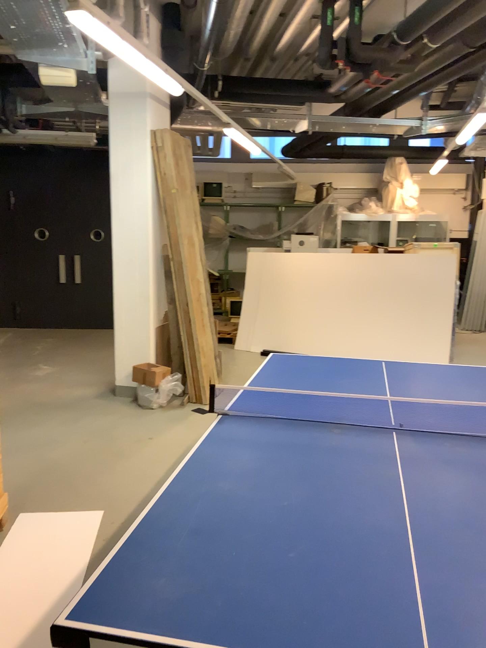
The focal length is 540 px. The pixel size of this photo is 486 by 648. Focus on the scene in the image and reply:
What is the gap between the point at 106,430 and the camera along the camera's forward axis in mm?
4301

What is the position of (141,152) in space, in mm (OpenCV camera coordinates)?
(-895, -1475, 4824)

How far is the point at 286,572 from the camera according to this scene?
4.21ft

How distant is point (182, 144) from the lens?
4938 mm

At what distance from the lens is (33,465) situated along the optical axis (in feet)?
11.7

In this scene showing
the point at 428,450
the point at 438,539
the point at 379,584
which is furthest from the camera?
the point at 428,450

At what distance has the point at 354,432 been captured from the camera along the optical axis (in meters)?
2.21

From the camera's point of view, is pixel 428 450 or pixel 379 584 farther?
pixel 428 450

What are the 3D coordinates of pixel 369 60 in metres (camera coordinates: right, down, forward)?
(1.00, -2.01, 4.23)

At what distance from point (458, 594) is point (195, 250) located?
12.9ft

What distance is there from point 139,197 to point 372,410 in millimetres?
3293

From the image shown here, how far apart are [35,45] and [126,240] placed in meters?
1.71

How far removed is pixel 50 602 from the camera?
7.32ft

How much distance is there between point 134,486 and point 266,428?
148 centimetres

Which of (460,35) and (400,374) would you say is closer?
(400,374)

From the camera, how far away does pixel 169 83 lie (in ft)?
13.5

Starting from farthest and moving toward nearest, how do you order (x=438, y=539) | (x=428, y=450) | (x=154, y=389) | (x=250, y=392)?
(x=154, y=389), (x=250, y=392), (x=428, y=450), (x=438, y=539)

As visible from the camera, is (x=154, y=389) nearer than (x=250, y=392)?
No

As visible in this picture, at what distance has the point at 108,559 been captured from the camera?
1.37 m

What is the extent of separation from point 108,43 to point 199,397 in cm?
296

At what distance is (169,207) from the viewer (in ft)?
16.1

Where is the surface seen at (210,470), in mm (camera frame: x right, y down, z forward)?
(-109, 527, 1848)

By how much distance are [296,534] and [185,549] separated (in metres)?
0.30
